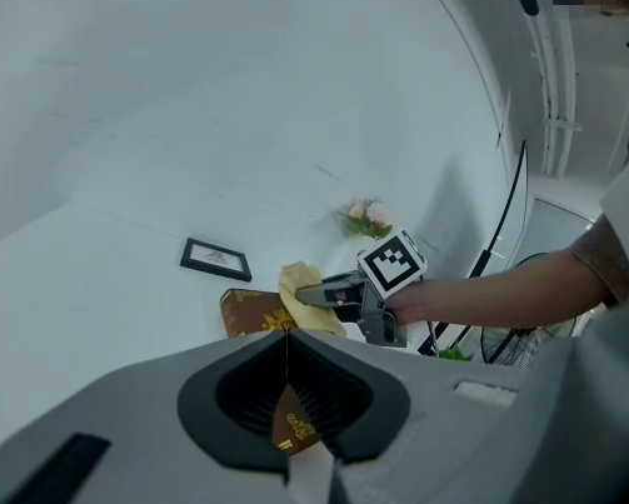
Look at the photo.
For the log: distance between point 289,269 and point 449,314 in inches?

9.6

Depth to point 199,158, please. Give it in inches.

13.3

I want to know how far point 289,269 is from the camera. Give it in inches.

12.3

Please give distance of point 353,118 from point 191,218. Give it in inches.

20.5

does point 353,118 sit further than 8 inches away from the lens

yes

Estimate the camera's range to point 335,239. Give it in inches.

24.8

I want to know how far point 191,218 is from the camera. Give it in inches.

15.3

